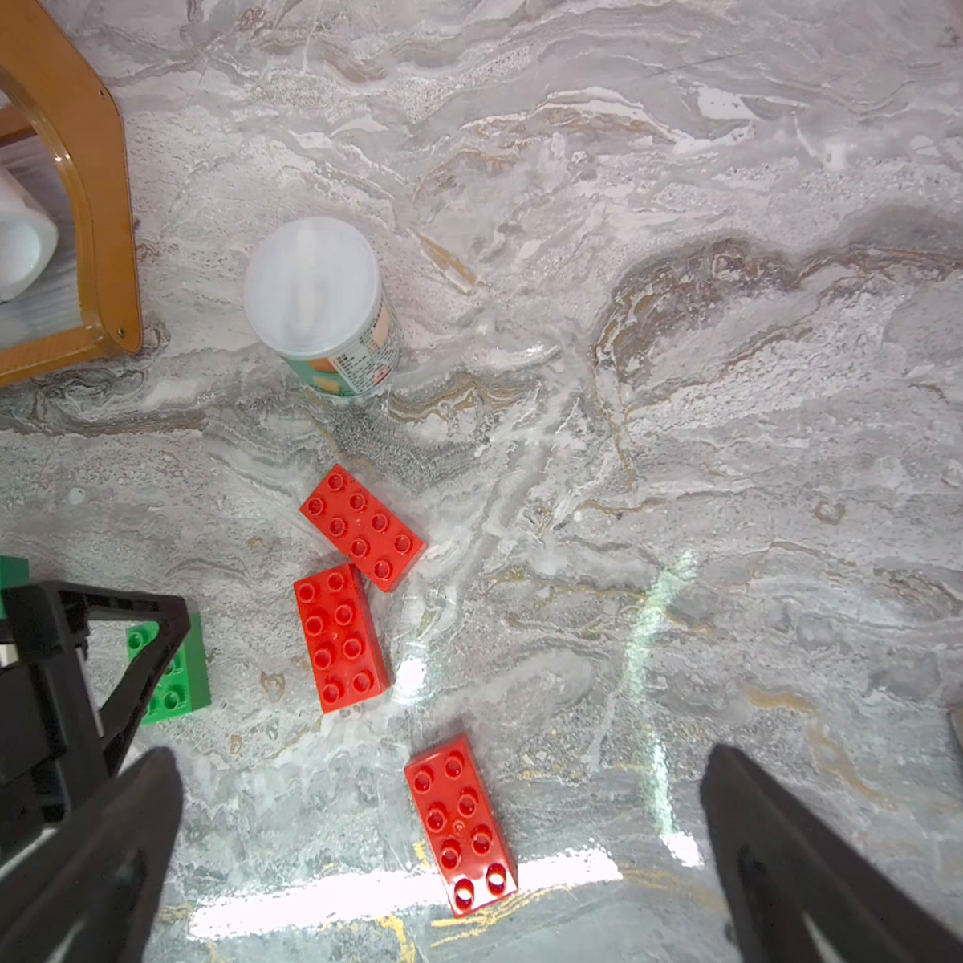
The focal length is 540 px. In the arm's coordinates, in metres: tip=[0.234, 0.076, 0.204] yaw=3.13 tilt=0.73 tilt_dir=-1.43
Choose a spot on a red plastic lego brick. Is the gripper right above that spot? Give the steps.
Red plastic lego brick: pixel (465, 837)
Going straight down, the gripper lands at: (487, 676)
Gap right in the picture ~ -0.010 m
Gap up in the picture ~ -0.064 m
Picture right, in the arm's axes = (cos(yaw), sin(yaw)) = (cos(3.13), sin(3.13)) = (-1.000, 0.012)
Picture up, in the arm's axes = (-sin(yaw), cos(yaw)) = (-0.012, -1.000)
Move = gap right * picture right + gap up * picture up = -0.010 * (-1.000, 0.012) + (-0.064) * (-0.012, -1.000) = (0.011, 0.064) m
New position = tip + move = (0.234, 0.076) + (0.011, 0.064) = (0.245, 0.140) m
Distance to move = sqrt(0.011**2 + 0.064**2) = 0.065 m
Lined up (within 0.02 m)? 0.065 >= 0.02, so no
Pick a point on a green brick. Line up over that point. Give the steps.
Green brick: pixel (181, 693)
Going straight down, the gripper lands at: (487, 676)
Gap right in the picture ~ -0.156 m
Gap up in the picture ~ -0.010 m
Picture right, in the arm's axes = (cos(yaw), sin(yaw)) = (cos(3.13), sin(3.13)) = (-1.000, 0.012)
Picture up, in the arm's axes = (-sin(yaw), cos(yaw)) = (-0.012, -1.000)
Move = gap right * picture right + gap up * picture up = -0.156 * (-1.000, 0.012) + (-0.010) * (-0.012, -1.000) = (0.156, 0.008) m
New position = tip + move = (0.234, 0.076) + (0.156, 0.008) = (0.390, 0.084) m
Distance to move = sqrt(0.156**2 + 0.008**2) = 0.156 m
Lined up before the move (within 0.02 m)? 0.156 >= 0.02, so no
